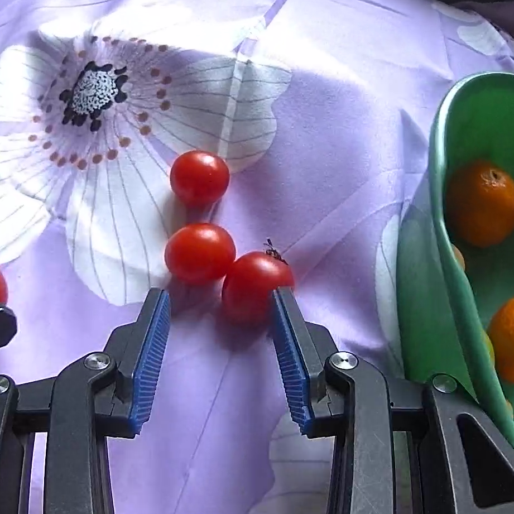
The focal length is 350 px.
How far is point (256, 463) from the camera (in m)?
0.095
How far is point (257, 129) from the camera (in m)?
0.177
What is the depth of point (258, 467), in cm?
9.3
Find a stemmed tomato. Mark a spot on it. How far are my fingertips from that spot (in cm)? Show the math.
Where the fingertips would meet: pixel (223, 303), depth ≈ 12.9 cm
Stemmed tomato: pixel (255, 286), depth ≈ 12.7 cm
Ahead = object depth − fingertip depth = 12.7 − 12.9 = -0.2 cm
Right of the fingertips ≈ 1.2 cm
Down from the fingertips ≈ -0.7 cm
Distance = √(ahead² + right² + down²) = √((-0.2)² + 1.2² + (-0.7)²) = 1.4 cm
